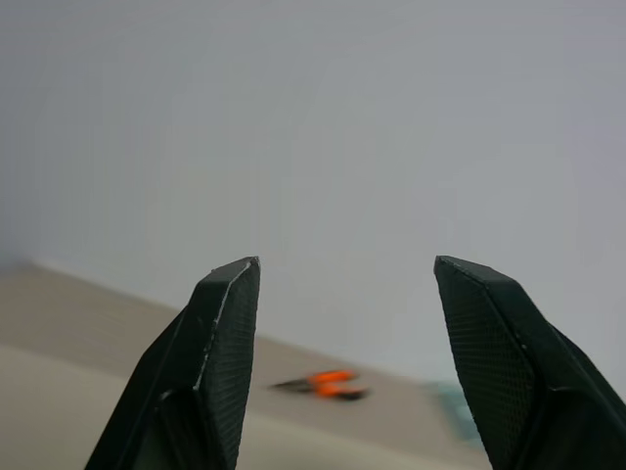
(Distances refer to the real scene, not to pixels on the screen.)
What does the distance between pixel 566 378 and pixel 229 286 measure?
0.195 feet

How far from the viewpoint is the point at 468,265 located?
0.298ft

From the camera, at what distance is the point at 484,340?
74 millimetres

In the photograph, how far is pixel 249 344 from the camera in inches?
3.49

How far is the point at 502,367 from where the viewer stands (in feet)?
0.221

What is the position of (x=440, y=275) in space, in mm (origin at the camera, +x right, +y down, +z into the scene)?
(34, 10, 103)

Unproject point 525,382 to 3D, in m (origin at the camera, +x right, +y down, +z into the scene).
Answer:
(0.034, 0.023, 0.061)

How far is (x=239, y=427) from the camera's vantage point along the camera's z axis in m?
0.077

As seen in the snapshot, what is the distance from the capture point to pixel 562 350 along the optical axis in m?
0.062

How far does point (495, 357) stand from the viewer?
0.229 feet

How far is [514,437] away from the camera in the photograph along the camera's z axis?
0.065 m

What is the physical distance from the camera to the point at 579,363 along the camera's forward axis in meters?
0.061

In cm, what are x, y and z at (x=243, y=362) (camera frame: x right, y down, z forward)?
(-1.5, 2.6, 8.1)
